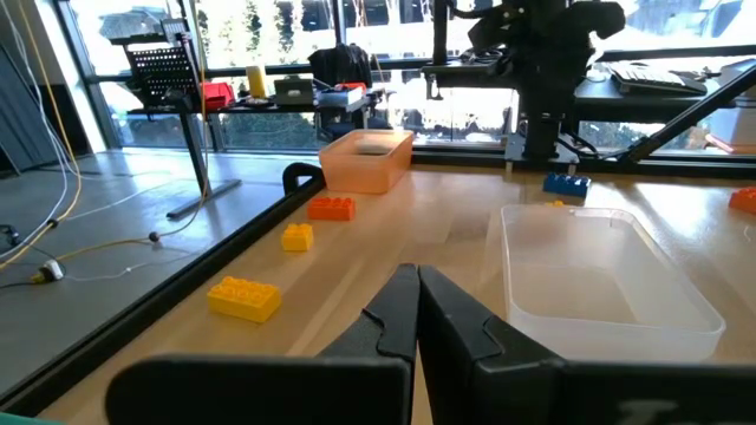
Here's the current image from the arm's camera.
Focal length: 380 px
> What would it take, sideways and vertically, for the arm to point at the yellow block at (242, 299) in centimetres?
14.3 centimeters to the left, 14.2 centimeters down.
> Tell me whether the jaws would still fall short of the yellow block at (242, 299) once pushed 50 centimeters along their axis.
No.
